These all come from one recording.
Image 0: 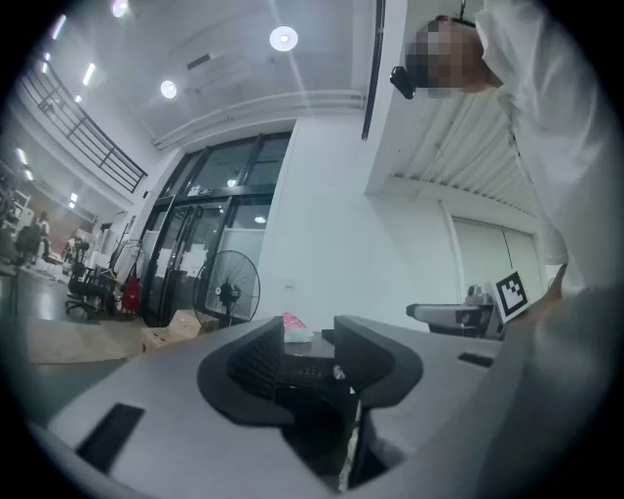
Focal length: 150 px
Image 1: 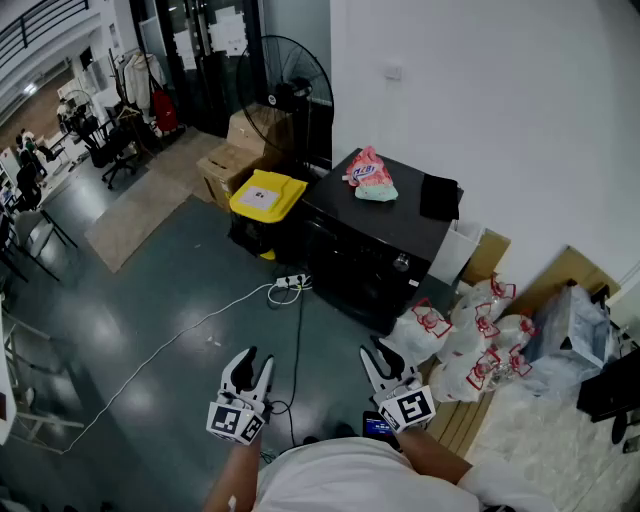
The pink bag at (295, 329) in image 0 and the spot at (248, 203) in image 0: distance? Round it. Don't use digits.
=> Eight feet
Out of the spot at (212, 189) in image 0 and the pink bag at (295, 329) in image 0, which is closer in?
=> The pink bag at (295, 329) in image 0
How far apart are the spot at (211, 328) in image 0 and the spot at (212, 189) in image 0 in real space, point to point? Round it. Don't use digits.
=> Eight feet
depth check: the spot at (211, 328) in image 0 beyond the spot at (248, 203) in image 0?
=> Nope
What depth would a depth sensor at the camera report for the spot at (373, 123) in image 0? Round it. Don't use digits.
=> Four feet
